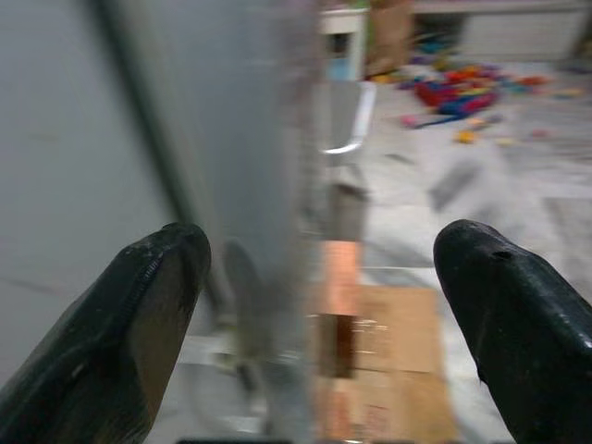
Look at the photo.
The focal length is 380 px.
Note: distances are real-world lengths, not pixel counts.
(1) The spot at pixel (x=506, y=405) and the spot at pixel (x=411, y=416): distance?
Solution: Estimated: 81.7 centimetres.
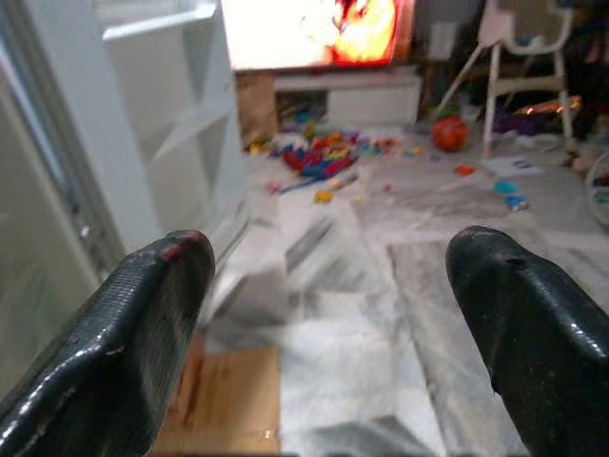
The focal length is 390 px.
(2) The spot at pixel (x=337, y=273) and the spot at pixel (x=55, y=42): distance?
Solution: Estimated: 97.7 centimetres.
